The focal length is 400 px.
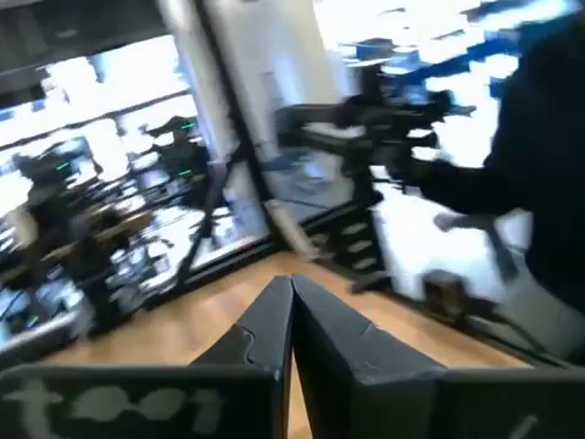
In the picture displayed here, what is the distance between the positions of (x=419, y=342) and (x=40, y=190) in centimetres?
53.9

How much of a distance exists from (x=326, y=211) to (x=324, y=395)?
868mm

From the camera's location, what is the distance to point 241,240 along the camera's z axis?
2.817 ft

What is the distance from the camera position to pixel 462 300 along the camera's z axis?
42.2 cm

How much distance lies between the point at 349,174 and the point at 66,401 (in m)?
0.952

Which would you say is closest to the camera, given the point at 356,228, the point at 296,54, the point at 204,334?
the point at 204,334

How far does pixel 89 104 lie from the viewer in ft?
7.867

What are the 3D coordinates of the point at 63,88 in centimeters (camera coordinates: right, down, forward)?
(-143.8, -82.6, 235.7)

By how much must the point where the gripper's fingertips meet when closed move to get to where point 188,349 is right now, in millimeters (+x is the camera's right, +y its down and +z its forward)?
(-154, 171, 458)

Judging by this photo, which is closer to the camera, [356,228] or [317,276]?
[317,276]

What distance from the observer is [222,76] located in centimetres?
78.1

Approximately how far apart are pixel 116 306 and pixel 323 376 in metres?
0.726

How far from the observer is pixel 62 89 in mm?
2354

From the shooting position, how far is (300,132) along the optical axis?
116.2 cm

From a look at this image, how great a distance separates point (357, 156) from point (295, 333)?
892 millimetres

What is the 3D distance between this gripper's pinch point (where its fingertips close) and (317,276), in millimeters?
577

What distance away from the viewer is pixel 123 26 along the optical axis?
2492mm

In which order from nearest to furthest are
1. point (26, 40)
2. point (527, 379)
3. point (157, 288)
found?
point (527, 379) → point (157, 288) → point (26, 40)

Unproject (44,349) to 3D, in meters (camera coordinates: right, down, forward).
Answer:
(-0.454, 0.238, 0.678)

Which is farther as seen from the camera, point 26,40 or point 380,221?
point 26,40

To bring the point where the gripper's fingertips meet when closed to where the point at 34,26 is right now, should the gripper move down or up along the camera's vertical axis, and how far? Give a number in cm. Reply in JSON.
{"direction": "up", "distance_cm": 123.6}

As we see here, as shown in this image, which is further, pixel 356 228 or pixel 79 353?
pixel 356 228

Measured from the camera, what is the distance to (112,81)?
7.991 ft

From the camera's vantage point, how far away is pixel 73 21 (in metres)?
2.403

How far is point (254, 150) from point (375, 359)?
2.492 feet

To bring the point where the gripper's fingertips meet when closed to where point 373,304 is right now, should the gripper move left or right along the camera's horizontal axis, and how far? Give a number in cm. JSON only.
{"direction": "right", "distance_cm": 10.7}

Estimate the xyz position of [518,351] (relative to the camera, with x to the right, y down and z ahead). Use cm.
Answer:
(21.0, 12.3, 38.3)
